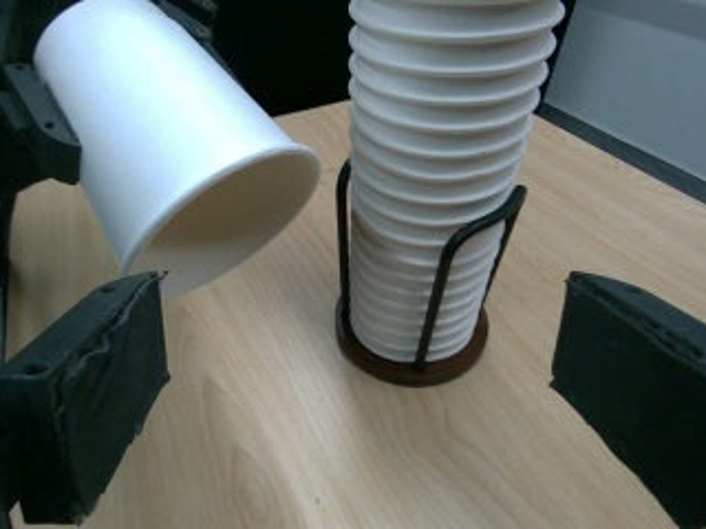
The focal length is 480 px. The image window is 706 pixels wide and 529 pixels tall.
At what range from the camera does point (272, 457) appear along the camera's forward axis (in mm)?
274

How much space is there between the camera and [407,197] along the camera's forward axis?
22.8 cm

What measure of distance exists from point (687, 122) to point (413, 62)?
1576mm

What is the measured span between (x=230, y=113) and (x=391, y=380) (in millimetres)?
213

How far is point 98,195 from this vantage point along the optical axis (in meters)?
0.149

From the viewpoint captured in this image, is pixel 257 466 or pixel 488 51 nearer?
pixel 488 51

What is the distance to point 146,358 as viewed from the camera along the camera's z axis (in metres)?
0.077

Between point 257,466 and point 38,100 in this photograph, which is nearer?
point 38,100

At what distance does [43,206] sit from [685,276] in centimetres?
57.9

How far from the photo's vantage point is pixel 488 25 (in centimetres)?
17.8

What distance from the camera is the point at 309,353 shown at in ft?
1.085

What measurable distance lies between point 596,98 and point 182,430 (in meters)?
1.759

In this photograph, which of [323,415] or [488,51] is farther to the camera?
[323,415]

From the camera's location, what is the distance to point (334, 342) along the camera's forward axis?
0.339m

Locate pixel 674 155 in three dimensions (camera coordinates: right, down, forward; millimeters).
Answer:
(947, -324, 1489)

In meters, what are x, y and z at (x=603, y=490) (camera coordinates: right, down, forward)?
(0.134, 0.122, 0.267)

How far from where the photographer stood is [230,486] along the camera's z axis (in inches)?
10.27
